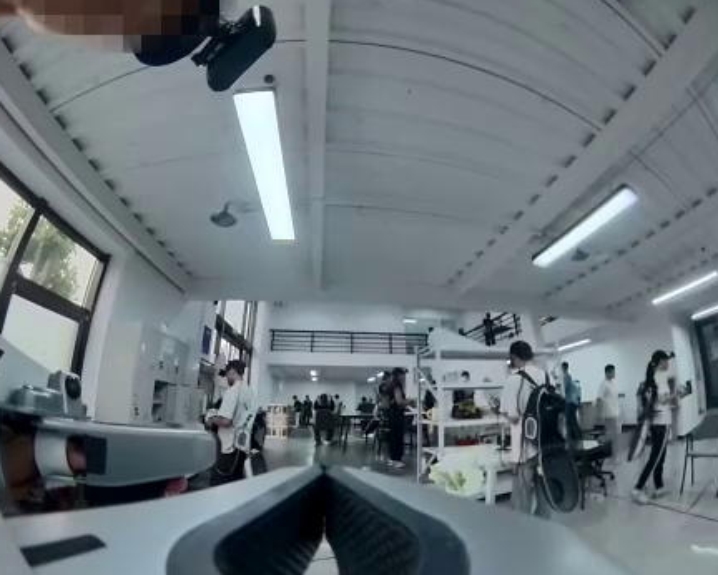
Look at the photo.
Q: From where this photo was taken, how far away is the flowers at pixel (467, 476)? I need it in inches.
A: 19.8 inches
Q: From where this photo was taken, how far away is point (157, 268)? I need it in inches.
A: 99.9 inches
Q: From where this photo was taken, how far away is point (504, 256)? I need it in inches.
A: 103.0 inches
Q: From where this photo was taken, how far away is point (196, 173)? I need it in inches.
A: 69.8 inches
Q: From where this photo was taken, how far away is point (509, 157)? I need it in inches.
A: 70.4 inches
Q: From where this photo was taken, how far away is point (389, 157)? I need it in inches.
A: 73.0 inches
